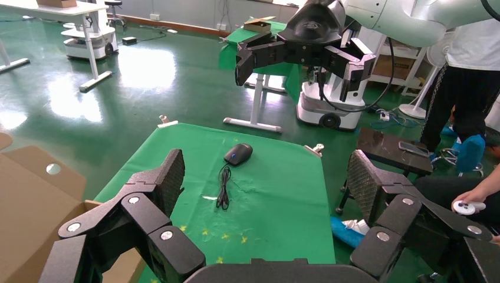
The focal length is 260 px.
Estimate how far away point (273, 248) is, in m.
0.551
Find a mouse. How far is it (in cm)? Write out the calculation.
Pixel: (238, 154)
Endpoints: (232, 147), (245, 161)
Size in pixels = √((245 - 232)² + (161 - 147)²) = 19 px
True size ≈ 5.7 cm
Depth = focal length × true size / size in pixels = 260 × 5.7 / 19 = 78.0 cm
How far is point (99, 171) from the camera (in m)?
1.547
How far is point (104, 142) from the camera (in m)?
1.771
